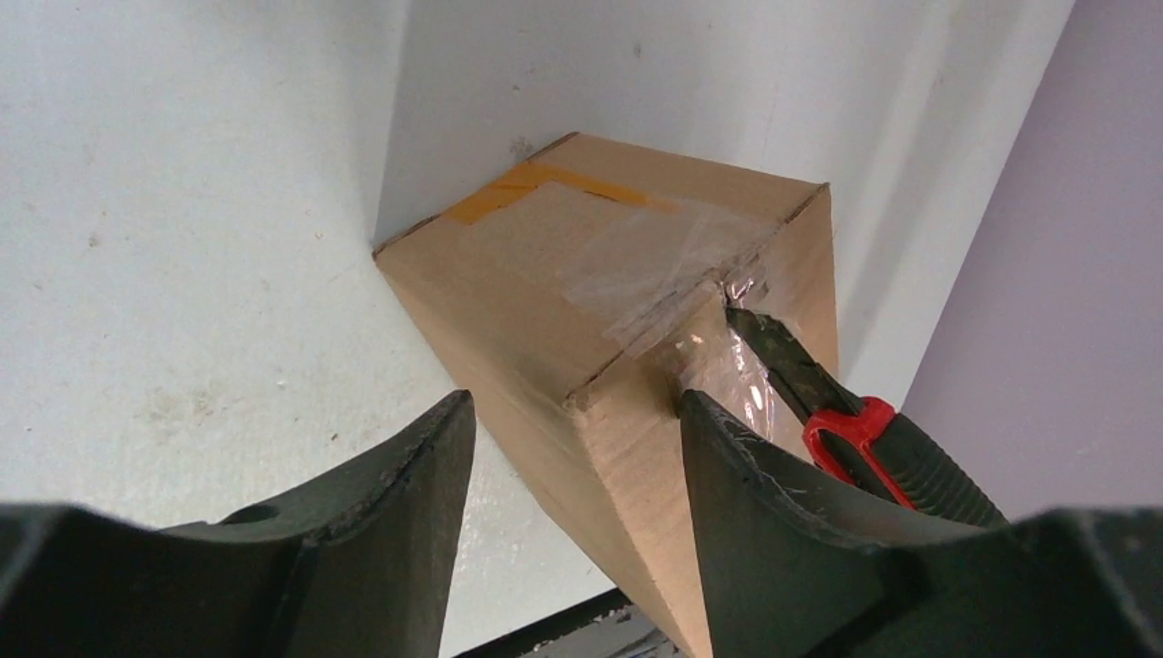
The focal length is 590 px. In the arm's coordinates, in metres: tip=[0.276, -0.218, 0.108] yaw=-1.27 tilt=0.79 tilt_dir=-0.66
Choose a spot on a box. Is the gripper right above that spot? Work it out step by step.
Box: pixel (562, 281)
Going straight down, the gripper lands at: (576, 400)
Gap right in the picture: about 0.012 m, after correcting for the viewing angle (in raw pixels, the point is left of the landing spot)
Gap up in the picture: about 0.022 m
Picture right, in the arm's axes = (cos(yaw), sin(yaw)) = (cos(-1.27), sin(-1.27)) = (0.296, -0.955)
Picture up, in the arm's axes = (-sin(yaw), cos(yaw)) = (0.955, 0.296)
Move = gap right * picture right + gap up * picture up = 0.012 * (0.296, -0.955) + 0.022 * (0.955, 0.296) = (0.025, -0.005) m
Target = tip + move = (0.276, -0.218) + (0.025, -0.005) = (0.301, -0.223) m
Length of the move = sqrt(0.025^2 + (-0.005)^2) = 0.025 m
Lined up (within 0.02 m)? 0.025 >= 0.02, so no
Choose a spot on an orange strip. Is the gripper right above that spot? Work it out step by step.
Orange strip: pixel (531, 174)
Going straight down, the gripper lands at: (576, 400)
Gap right in the picture: about 0.050 m, after correcting for the viewing angle (in raw pixels, the point is left of the landing spot)
Gap up in the picture: about 0.036 m
Picture right, in the arm's axes = (cos(yaw), sin(yaw)) = (cos(-1.27), sin(-1.27)) = (0.296, -0.955)
Picture up, in the arm's axes = (-sin(yaw), cos(yaw)) = (0.955, 0.296)
Move = gap right * picture right + gap up * picture up = 0.050 * (0.296, -0.955) + 0.036 * (0.955, 0.296) = (0.049, -0.037) m
Target = tip + move = (0.276, -0.218) + (0.049, -0.037) = (0.325, -0.255) m
Length of the move = sqrt(0.049^2 + (-0.037)^2) = 0.061 m
Lined up (within 0.02 m)? 0.061 >= 0.02, so no
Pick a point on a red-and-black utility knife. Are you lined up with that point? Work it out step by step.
Red-and-black utility knife: pixel (870, 446)
Going straight down, the gripper lands at: (576, 400)
Gap right in the picture: about 0.039 m
Gap up in the picture: about 0.000 m
Picture right, in the arm's axes = (cos(yaw), sin(yaw)) = (cos(-1.27), sin(-1.27)) = (0.296, -0.955)
Picture up, in the arm's axes = (-sin(yaw), cos(yaw)) = (0.955, 0.296)
Move = gap right * picture right + gap up * picture up = 0.039 * (0.296, -0.955) + 0.000 * (0.955, 0.296) = (0.012, -0.037) m
Target = tip + move = (0.276, -0.218) + (0.012, -0.037) = (0.288, -0.255) m
Length of the move = sqrt(0.012^2 + (-0.037)^2) = 0.039 m
Lined up (within 0.02 m)? 0.039 >= 0.02, so no
